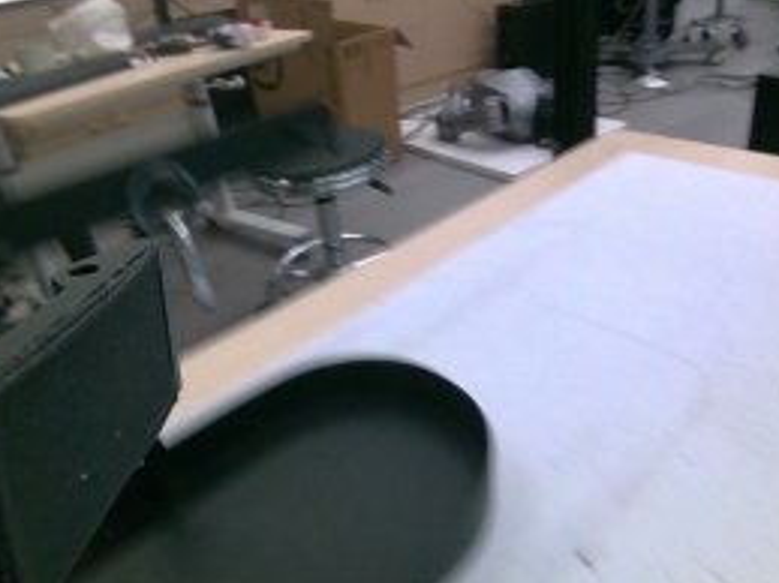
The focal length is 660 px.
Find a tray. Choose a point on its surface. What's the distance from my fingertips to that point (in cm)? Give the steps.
Where the fingertips would meet: at (477, 277), depth ≈ 11.4 cm
Tray: at (326, 485), depth ≈ 35.4 cm
Forward = object depth - fingertip depth = 35.4 - 11.4 = 24.0 cm
Right of the fingertips ≈ -6.1 cm
Down from the fingertips ≈ 12.9 cm
Distance = √(forward² + right² + down²) = √(24.0² + (-6.1)² + 12.9²) = 27.9 cm
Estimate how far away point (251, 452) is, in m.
0.38
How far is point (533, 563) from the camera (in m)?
0.30
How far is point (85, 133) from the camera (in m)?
1.91
